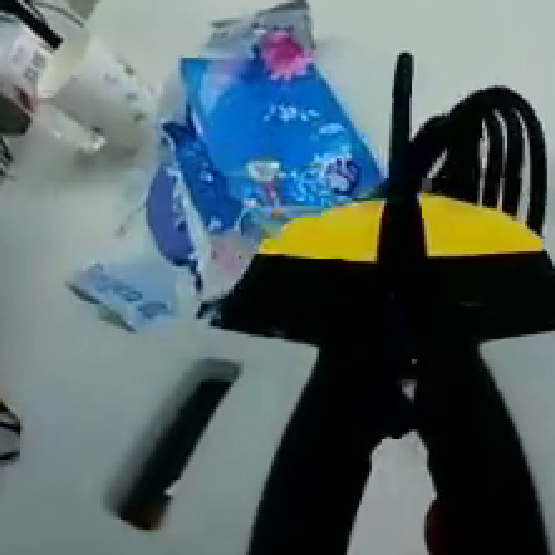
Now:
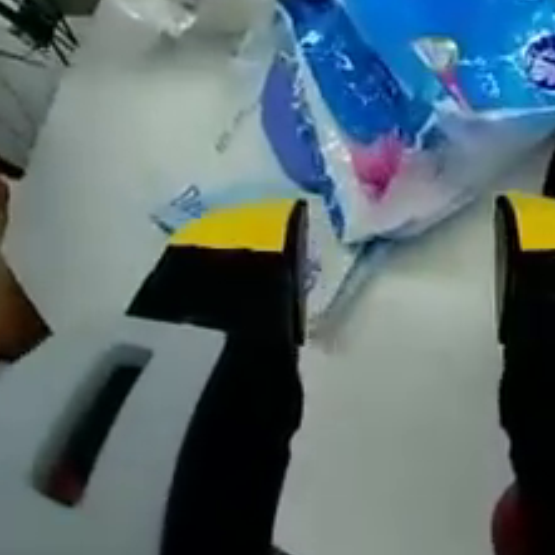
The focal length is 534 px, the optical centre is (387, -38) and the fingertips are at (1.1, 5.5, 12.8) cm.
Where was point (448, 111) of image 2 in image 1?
[269, 212]
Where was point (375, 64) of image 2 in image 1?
[222, 179]
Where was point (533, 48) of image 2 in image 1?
[331, 167]
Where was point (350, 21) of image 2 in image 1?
[207, 148]
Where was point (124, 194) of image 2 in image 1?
[55, 275]
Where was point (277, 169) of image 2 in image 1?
[157, 252]
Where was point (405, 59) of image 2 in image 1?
[242, 176]
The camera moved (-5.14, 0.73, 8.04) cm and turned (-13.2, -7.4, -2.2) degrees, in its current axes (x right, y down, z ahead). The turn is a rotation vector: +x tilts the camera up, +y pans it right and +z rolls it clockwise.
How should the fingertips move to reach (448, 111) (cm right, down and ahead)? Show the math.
Match in image 1: (269, 212)
Lens distortion: too large to triangulate
Depth by eye ≈ 15.2 cm
Right of the camera ≈ 1.8 cm
Down from the camera ≈ 4.4 cm
From the fingertips = (right, down, depth) - fingertips = (1.8, 4.4, 15.2) - (1.1, 5.5, 12.8) = (0.7, -1.1, 2.4) cm
Between the fingers? no
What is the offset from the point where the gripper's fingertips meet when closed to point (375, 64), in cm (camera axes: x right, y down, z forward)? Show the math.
Match in image 1: (222, 179)
Lens distortion: too large to triangulate
Depth by eye ≈ 19.7 cm
Right of the camera = (x - centre x) · depth / focal length = (375 - 387) · 19.7 / 534 = -0.4 cm
Down from the camera = (y - centre y) · depth / focal length = (64 - (-38)) · 19.7 / 534 = 3.8 cm
From the fingertips = (right, down, depth) - fingertips = (-0.4, 3.8, 19.7) - (1.1, 5.5, 12.8) = (-1.5, -1.7, 6.9) cm
Between the fingers? no
